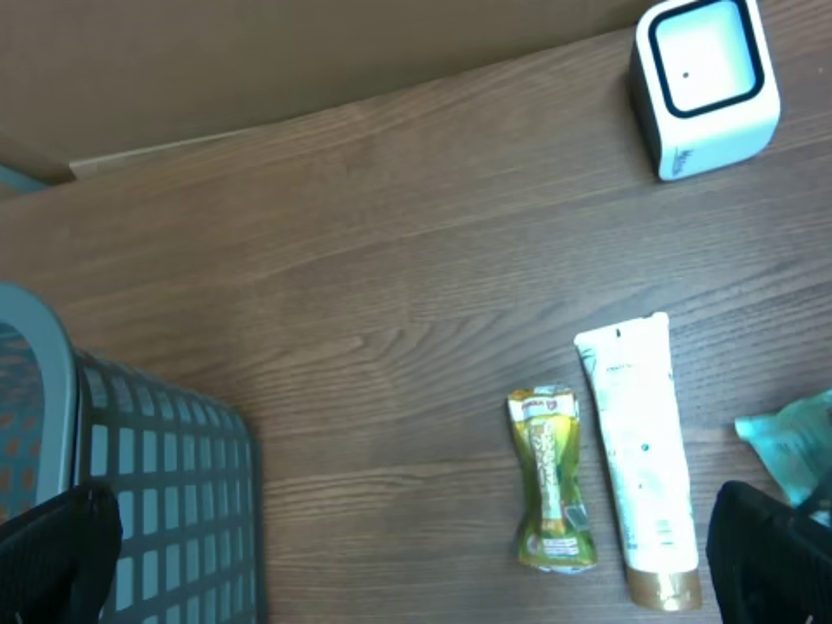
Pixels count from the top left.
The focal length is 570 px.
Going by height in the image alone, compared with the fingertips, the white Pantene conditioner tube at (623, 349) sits higher.
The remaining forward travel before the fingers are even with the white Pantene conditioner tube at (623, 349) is 31.7 centimetres.
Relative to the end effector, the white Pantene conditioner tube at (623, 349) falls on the right.
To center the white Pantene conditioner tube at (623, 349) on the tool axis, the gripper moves 17.3 centimetres to the right and 14.9 centimetres down.
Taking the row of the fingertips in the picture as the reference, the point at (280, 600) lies below it.
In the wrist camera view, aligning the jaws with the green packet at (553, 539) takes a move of 10.5 centimetres to the right and 24.5 centimetres down.
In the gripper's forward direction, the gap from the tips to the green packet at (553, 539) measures 21.4 centimetres.
